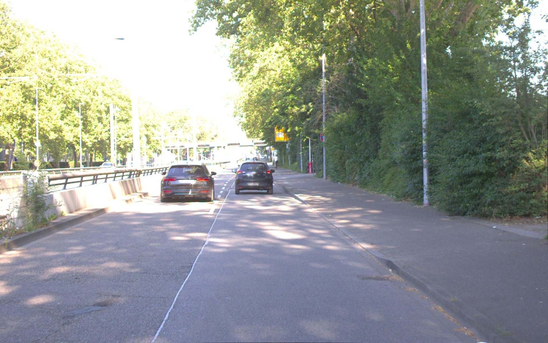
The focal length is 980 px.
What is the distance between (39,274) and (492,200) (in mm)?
10711

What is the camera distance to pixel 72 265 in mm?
14313

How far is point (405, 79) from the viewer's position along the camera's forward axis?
3085 centimetres

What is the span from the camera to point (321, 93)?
5801cm

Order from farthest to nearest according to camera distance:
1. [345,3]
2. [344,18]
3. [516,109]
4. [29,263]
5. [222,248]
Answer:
[345,3] > [344,18] > [516,109] > [222,248] > [29,263]

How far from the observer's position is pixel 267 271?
545 inches

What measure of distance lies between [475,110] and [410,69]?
10.2 m

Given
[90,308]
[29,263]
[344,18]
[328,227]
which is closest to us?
[90,308]

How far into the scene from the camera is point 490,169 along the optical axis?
20.1 metres

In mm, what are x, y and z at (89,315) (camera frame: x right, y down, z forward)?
(-1798, 1446, 9642)

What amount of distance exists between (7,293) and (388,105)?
23483 millimetres

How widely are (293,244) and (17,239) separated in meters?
5.02

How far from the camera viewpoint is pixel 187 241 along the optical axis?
18.8 metres

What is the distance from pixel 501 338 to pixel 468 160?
43.7ft

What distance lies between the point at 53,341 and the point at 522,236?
11074 millimetres

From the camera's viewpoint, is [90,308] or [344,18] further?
[344,18]

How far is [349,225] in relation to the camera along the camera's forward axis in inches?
905

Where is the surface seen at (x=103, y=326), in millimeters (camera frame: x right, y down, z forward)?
(-1551, 1447, 8998)

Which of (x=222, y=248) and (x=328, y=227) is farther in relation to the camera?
(x=328, y=227)

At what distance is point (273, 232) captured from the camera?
68.8 ft

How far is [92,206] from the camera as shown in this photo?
2753 centimetres

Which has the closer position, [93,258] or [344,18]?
[93,258]

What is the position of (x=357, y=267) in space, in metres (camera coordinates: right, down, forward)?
(1.28, 1.47, 14.64)
